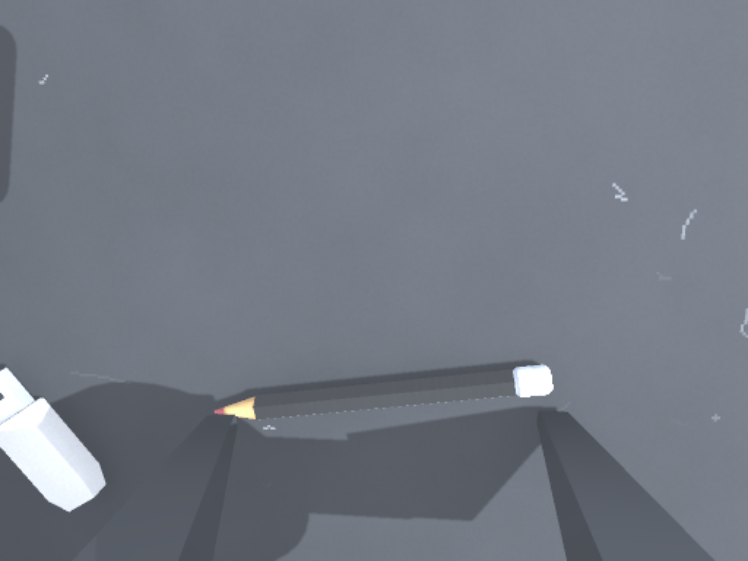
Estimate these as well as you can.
(1) Please estimate how far pixel column 643, row 307 lies ahead of the gripper tips along its pointing axis.
Solution: 9 millimeters
(2) Figure out whether the plug at column 46, row 447 lies left or right of the hand.
1: right
2: left
Solution: 2
(3) What is the lateral distance, with direction, from the gripper tips to pixel column 643, row 307?
1: 59 millimeters to the right
2: 59 millimeters to the left
Solution: 1
(4) What's the fingertip-to-target distance if the target is pixel column 79, row 395?
1: 86 millimeters
2: 58 millimeters
3: 39 millimeters
Solution: 1
(5) Is the gripper's aim off pixel column 623, row 282 by no more than 28 millimeters?
1: No
2: Yes
Solution: 1
